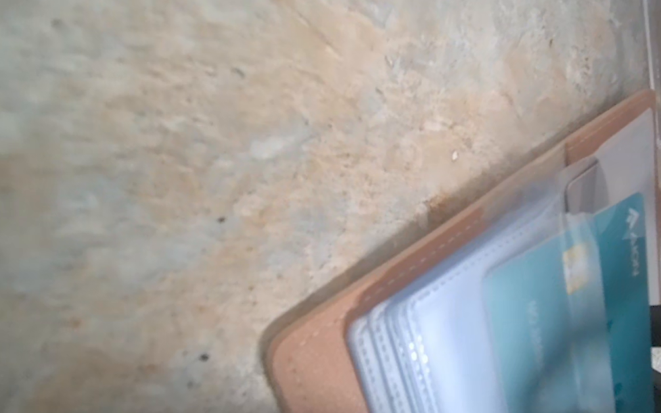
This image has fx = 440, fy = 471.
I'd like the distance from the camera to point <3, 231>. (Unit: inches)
2.3
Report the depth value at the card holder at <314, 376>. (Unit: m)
0.079
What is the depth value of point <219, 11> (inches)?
2.7
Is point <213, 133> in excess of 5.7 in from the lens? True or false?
false
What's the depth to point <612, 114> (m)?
0.131
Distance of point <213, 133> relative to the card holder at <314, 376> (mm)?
42
